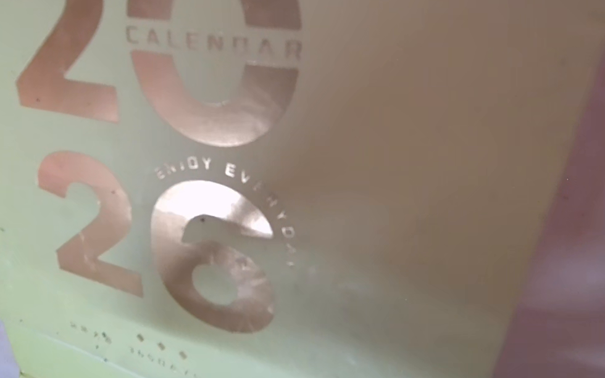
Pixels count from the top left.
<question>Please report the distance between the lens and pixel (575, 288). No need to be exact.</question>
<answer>10 centimetres</answer>
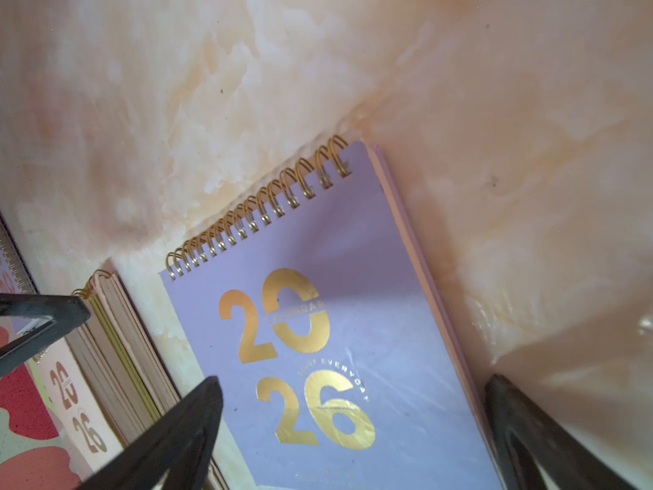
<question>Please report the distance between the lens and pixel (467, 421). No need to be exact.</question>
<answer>9 centimetres</answer>
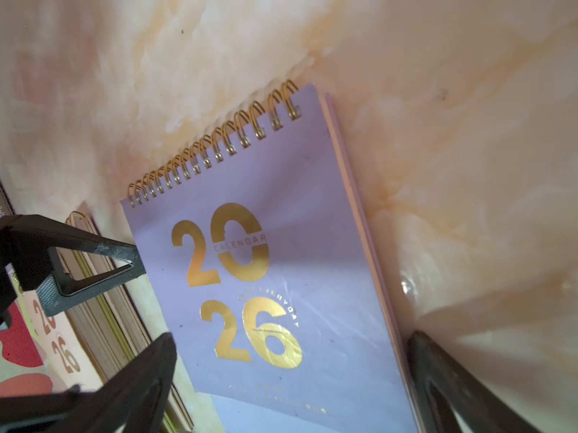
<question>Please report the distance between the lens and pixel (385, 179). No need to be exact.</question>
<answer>9 centimetres</answer>
